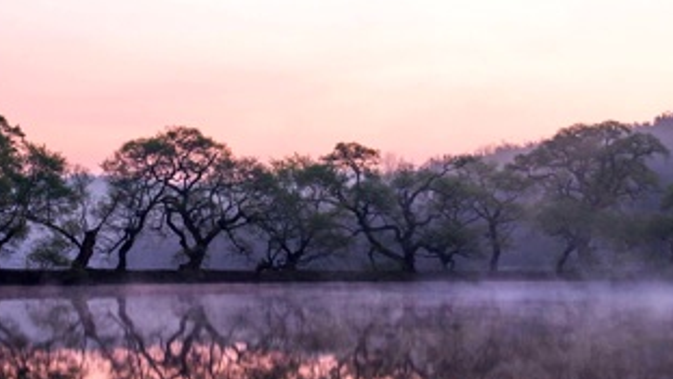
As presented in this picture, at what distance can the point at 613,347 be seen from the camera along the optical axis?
19.4 metres

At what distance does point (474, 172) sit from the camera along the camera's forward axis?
192 ft

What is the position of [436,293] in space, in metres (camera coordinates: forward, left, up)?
(43.66, -4.68, -4.92)

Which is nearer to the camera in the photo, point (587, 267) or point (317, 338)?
point (317, 338)

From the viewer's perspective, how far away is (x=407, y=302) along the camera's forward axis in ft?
117

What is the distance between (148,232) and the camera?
51.0 meters

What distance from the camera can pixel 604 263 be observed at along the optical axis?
58323 mm

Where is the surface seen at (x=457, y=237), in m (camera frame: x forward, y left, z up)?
(54.01, -7.00, -2.80)

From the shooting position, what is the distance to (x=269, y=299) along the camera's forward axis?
36.5m

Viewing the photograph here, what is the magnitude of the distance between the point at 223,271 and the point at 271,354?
3240cm

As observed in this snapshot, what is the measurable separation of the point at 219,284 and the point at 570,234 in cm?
2282

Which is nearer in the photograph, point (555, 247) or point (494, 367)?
point (494, 367)

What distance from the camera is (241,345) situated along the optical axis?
18.8 meters

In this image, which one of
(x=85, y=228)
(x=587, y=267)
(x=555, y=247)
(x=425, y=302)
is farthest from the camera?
(x=555, y=247)

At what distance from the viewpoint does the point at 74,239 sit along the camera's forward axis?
42902 mm

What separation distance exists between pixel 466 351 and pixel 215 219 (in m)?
32.8

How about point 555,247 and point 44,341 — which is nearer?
point 44,341

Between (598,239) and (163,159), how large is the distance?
27.3 meters

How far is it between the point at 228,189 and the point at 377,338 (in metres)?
29.4

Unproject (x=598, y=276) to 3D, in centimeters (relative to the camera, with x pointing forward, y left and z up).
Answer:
(5761, -1606, -538)

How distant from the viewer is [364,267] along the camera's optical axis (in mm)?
56246

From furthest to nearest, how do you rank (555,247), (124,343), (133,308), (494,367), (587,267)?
1. (555,247)
2. (587,267)
3. (133,308)
4. (124,343)
5. (494,367)

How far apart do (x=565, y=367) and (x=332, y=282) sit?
1365 inches
